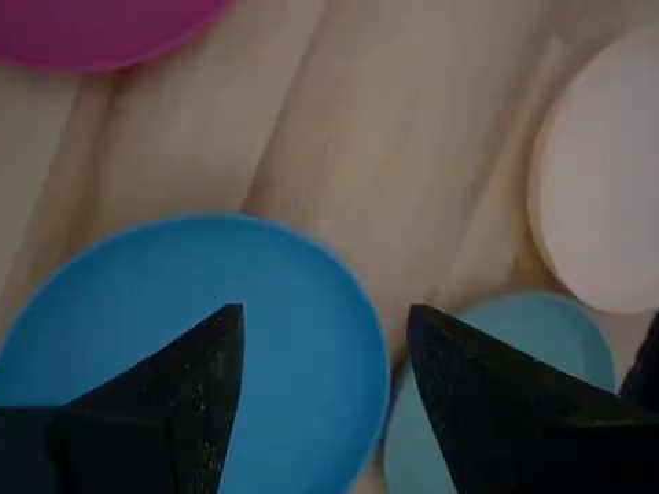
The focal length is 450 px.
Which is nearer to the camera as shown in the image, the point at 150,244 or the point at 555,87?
the point at 150,244

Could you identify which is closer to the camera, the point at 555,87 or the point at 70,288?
the point at 70,288

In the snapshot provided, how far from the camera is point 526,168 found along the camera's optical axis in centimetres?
29.6

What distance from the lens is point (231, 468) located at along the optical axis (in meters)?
0.248

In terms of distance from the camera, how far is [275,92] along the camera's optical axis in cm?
22.8

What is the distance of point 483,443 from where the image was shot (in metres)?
0.076

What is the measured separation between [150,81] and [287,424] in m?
0.200

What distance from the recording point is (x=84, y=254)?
19.2cm

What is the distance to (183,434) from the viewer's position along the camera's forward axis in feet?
0.201

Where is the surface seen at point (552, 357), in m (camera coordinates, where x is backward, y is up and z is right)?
(-0.327, -0.079, 0.158)

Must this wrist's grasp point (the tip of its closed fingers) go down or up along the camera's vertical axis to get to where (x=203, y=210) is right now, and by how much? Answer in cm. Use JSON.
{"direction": "up", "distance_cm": 3.9}

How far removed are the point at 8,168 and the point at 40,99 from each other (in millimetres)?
34

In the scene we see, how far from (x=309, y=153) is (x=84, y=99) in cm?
11.2

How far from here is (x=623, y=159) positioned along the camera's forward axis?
0.321 meters

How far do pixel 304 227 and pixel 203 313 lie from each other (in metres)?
0.071

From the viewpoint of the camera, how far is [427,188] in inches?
10.67

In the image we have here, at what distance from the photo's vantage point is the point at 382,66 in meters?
0.247

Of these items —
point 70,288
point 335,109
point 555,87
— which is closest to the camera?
point 70,288

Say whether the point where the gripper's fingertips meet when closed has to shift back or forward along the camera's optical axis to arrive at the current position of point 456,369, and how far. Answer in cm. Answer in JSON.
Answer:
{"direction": "back", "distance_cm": 2.5}

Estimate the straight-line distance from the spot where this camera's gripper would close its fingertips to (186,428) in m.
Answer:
0.053

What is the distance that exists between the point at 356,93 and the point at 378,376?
0.158m

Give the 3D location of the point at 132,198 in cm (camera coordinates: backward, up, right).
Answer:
(-21.0, 2.4, -9.7)

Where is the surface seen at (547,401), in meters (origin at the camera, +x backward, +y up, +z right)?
(-0.064, -0.022, 0.030)

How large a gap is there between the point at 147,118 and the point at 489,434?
7.78 inches

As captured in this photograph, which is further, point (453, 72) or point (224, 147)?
point (453, 72)

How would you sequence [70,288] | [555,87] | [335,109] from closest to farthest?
[70,288] < [335,109] < [555,87]

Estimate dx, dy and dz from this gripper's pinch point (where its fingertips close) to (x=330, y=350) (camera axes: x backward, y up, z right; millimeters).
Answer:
(-146, -39, -1)
